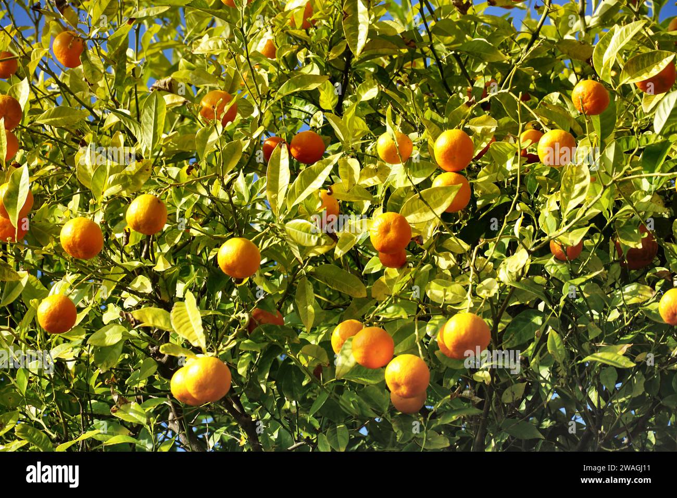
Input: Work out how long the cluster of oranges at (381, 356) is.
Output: 16 centimeters
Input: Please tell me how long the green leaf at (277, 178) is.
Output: 10 centimeters
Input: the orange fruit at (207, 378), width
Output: 7 centimeters
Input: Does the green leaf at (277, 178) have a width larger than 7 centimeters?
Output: no
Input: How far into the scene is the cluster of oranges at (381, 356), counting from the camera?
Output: 144 centimeters
